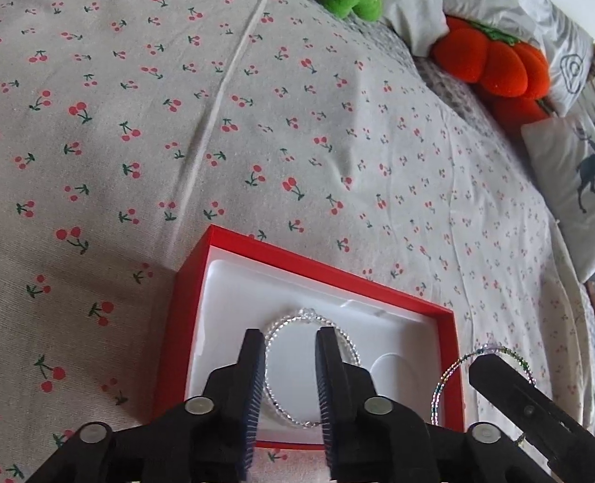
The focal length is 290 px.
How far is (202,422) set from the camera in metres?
0.071

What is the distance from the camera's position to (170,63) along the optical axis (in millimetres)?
244

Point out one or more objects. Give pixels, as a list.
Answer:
- clear bead bracelet (289, 327)
- red box (181, 322)

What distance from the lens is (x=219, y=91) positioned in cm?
26.3

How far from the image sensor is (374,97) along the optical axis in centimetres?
35.7

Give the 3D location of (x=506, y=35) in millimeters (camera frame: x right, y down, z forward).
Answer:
(515, -507, 636)

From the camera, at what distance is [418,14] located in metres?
0.570

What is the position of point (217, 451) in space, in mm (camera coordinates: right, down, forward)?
(-18, 47, 67)

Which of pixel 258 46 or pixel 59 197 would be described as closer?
pixel 59 197

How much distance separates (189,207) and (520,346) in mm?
425

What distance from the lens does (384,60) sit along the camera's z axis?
15.68 inches

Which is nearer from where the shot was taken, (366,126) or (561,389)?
(366,126)

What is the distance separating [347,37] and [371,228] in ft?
0.801

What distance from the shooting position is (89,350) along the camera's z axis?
0.462 ft

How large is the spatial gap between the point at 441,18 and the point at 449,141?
1.265 feet

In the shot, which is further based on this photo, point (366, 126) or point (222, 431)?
point (366, 126)

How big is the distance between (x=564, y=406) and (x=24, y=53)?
0.721 m

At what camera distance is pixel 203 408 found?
0.247 feet
